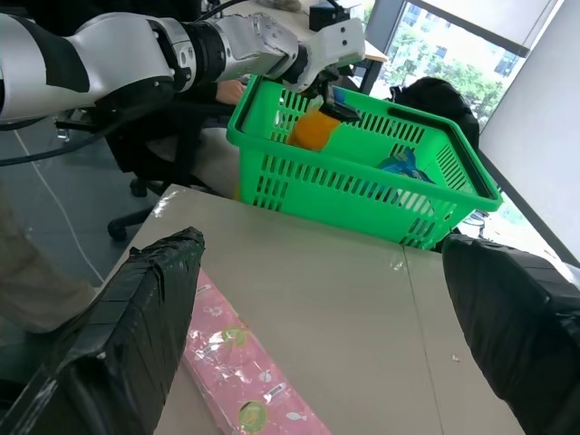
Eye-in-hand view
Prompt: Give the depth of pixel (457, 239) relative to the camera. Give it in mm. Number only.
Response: 92

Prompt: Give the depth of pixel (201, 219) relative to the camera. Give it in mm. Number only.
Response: 499

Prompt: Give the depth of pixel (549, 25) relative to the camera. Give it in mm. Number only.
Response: 1114

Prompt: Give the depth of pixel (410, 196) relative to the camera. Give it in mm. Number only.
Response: 516

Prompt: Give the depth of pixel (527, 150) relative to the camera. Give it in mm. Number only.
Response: 1088

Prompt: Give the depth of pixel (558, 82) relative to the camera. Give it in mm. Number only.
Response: 1036

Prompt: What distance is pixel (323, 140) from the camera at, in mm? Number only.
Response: 610

